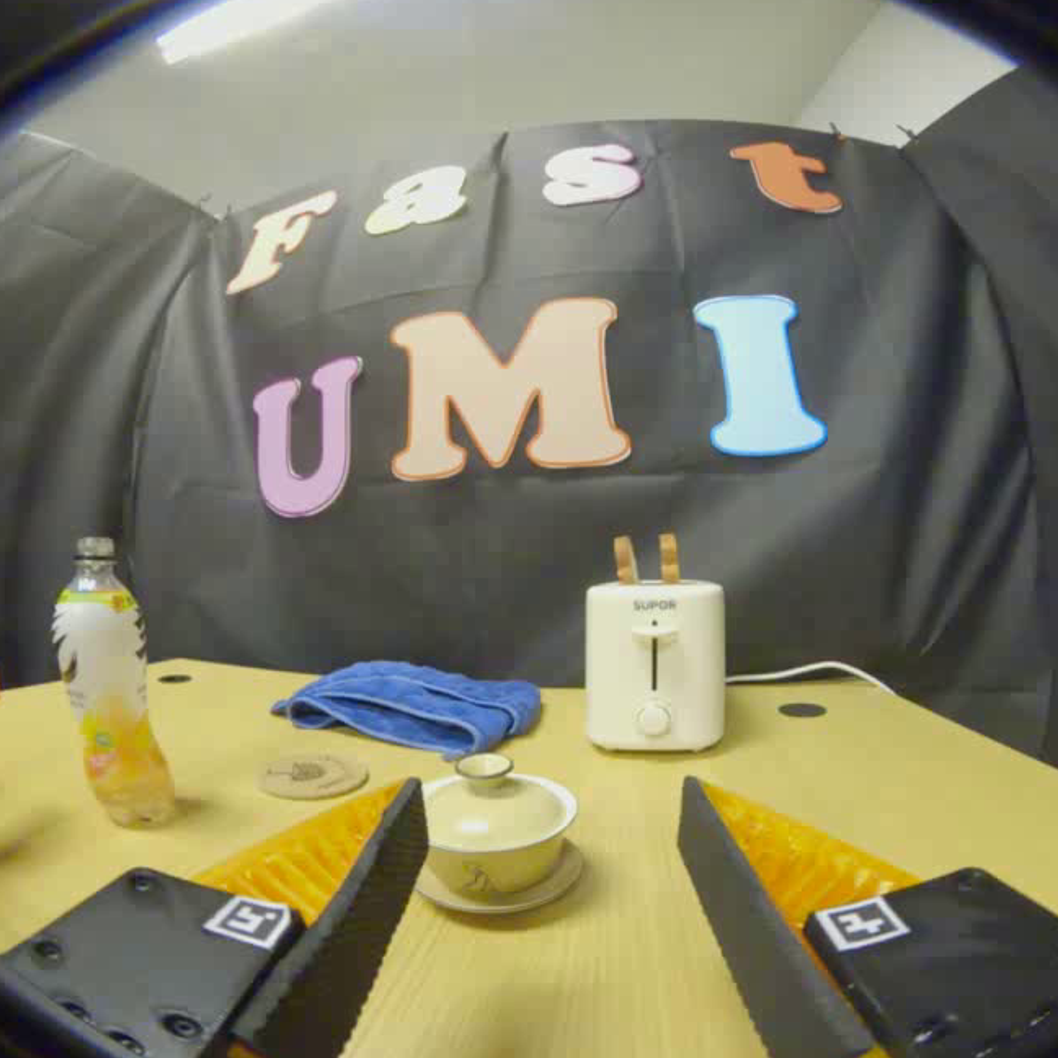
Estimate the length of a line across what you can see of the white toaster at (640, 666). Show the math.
Actual span ≈ 13.2 cm
Edges: (586, 666), (725, 666)
Span in pixels = 725 - 586 = 139 px
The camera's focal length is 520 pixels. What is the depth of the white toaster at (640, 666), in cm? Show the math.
Depth = focal length × actual span / span in pixels = 520 × 13.2 / 139 = 49.4 cm
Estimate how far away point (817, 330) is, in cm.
71.2
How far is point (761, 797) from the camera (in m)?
0.357
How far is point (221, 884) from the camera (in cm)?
7.0
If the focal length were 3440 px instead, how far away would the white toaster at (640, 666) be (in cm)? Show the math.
Depth = focal length × actual span / span in pixels = 3440 × 13.2 / 139 = 326.7 cm
